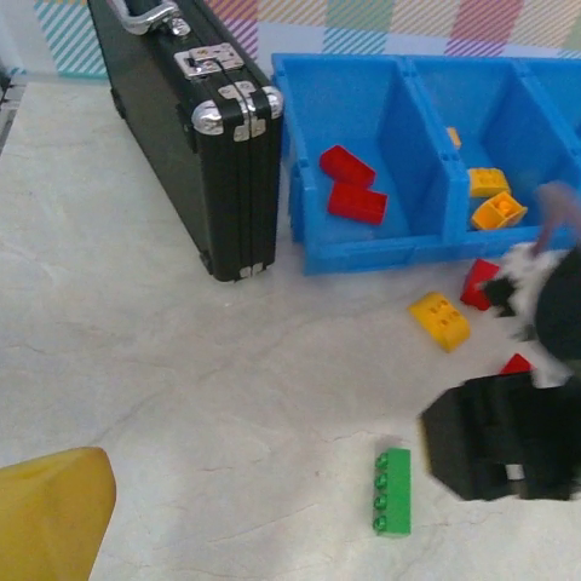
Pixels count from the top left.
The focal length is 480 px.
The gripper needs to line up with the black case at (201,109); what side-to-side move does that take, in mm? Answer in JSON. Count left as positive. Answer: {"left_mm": 93}
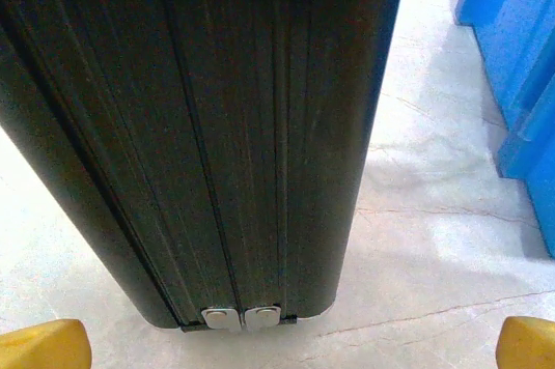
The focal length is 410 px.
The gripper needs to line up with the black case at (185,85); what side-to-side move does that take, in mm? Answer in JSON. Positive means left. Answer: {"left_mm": 18}
